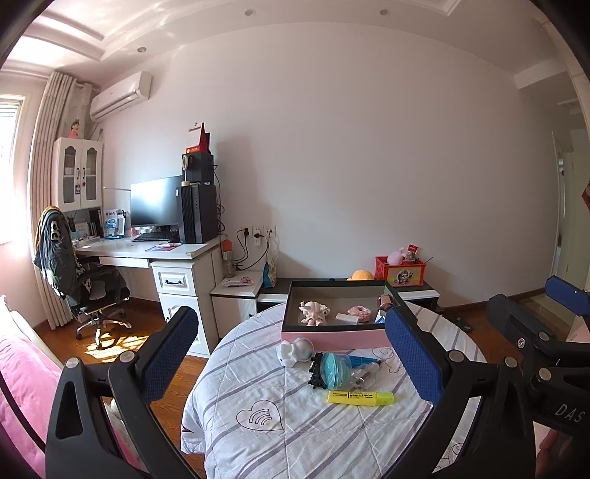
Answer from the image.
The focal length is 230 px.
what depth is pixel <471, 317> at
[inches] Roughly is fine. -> 58 in
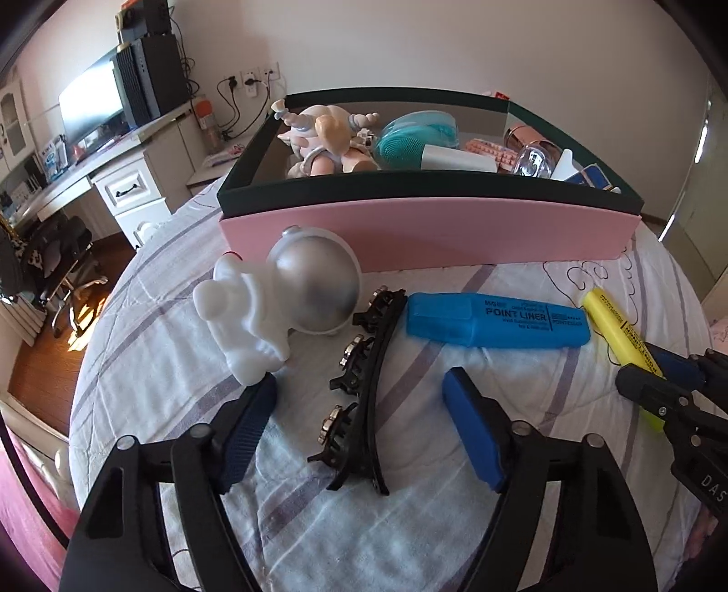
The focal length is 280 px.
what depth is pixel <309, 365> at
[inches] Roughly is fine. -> 5 in
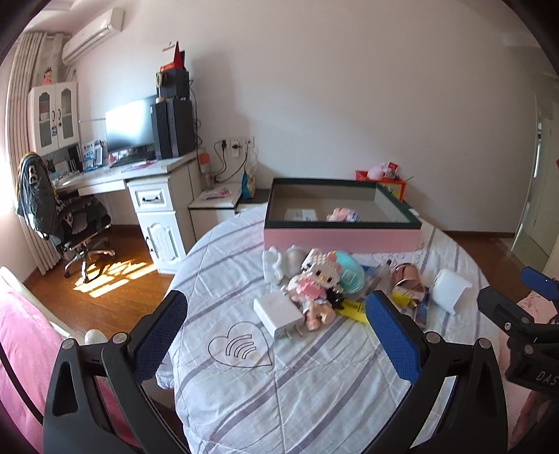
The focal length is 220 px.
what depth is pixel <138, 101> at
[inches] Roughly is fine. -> 44 in
